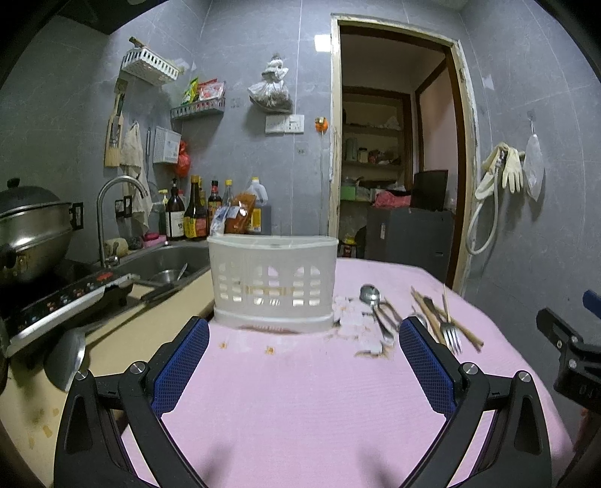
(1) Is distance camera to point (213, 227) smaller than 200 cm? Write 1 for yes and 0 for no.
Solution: 1
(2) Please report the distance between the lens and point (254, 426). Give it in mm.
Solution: 162 mm
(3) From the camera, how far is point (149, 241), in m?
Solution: 0.773 m
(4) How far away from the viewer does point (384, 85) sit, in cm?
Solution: 179.3 cm
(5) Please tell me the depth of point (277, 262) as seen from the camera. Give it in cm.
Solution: 30.2 cm
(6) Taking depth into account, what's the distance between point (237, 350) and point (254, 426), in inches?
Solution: 4.8 in
